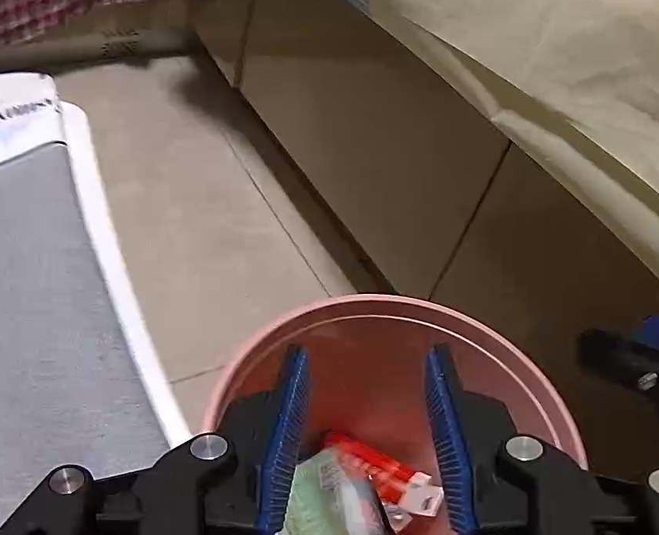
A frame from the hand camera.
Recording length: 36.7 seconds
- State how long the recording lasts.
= 36.7 seconds
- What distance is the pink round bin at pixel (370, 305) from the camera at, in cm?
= 34.6
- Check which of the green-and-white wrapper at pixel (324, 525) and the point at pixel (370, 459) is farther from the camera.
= point at pixel (370, 459)
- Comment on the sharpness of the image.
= slightly soft and grainy
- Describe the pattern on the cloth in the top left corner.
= It has a small red and white checked pattern.
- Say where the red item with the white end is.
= inside the pink bin
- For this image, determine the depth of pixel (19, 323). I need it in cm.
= 22.0
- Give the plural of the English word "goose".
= geese
